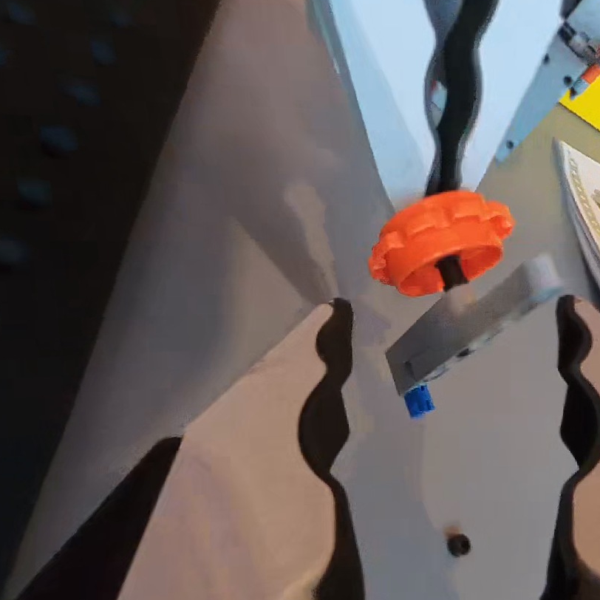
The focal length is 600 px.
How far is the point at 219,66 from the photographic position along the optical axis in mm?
283

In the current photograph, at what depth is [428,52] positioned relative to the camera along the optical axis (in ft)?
0.458

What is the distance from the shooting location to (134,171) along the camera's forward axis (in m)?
0.213

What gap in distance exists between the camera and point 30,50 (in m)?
0.220

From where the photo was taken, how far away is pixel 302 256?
244 mm

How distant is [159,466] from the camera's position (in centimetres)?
9.4
